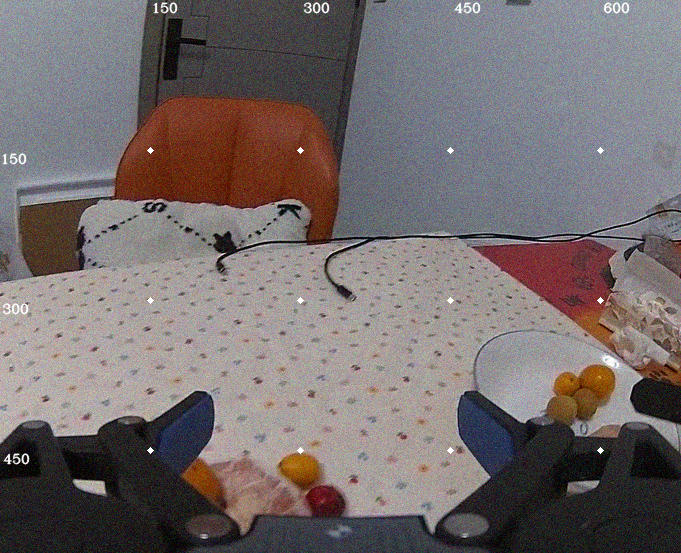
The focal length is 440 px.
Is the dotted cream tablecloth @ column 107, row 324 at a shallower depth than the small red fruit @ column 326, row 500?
Nope.
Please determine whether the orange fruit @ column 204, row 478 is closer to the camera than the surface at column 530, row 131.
Yep.
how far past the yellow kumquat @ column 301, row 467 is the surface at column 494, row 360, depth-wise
Around 4.6 inches.
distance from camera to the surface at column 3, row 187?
Around 49.4 inches.
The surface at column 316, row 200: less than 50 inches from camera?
Yep.
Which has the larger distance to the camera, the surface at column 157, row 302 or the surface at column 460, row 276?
The surface at column 460, row 276.
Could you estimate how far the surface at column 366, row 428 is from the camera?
Around 12.4 inches.
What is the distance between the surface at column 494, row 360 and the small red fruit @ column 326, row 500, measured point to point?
Around 8.1 inches.
